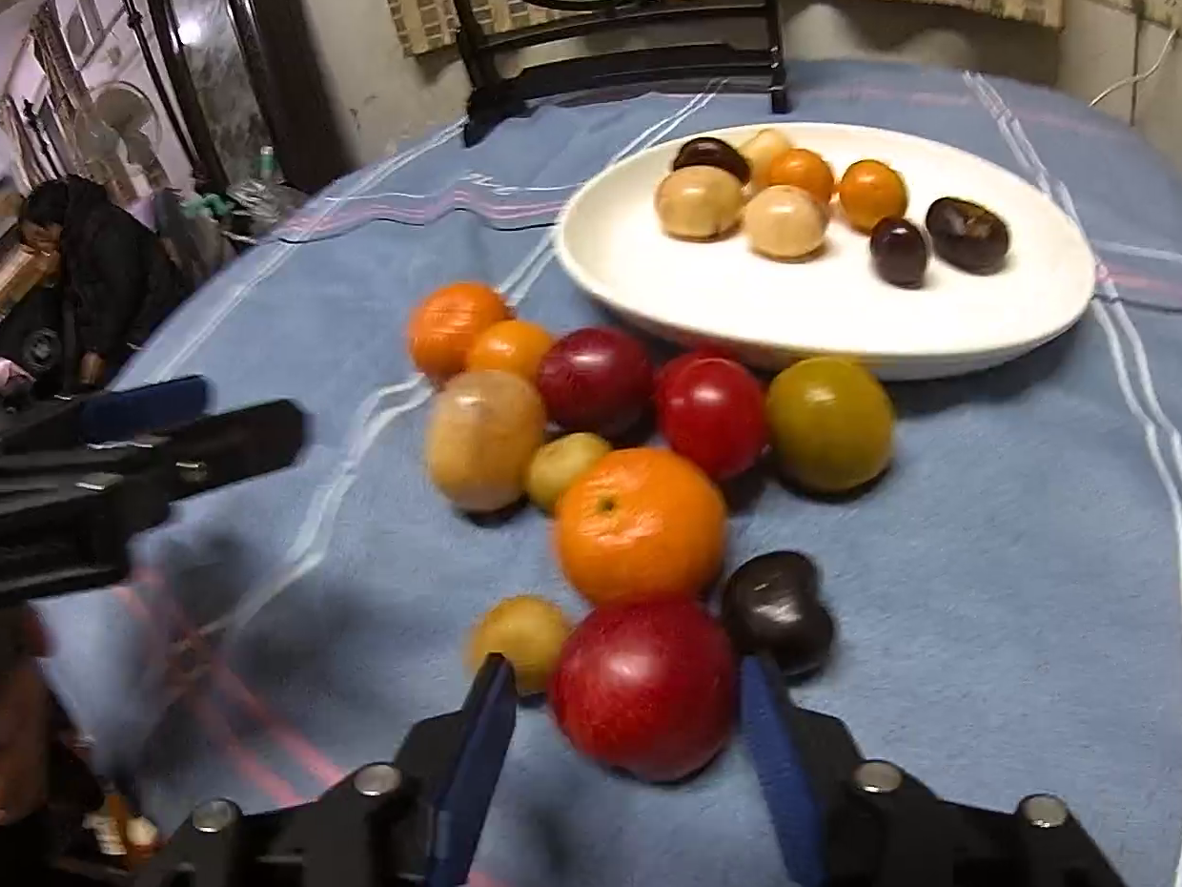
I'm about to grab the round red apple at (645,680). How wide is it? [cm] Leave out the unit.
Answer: 3.9
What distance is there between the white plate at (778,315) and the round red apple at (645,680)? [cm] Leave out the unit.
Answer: 17.3
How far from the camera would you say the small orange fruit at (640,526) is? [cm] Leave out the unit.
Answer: 13.7
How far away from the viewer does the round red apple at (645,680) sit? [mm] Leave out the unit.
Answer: 110
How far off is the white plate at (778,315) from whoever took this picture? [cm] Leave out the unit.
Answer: 22.5
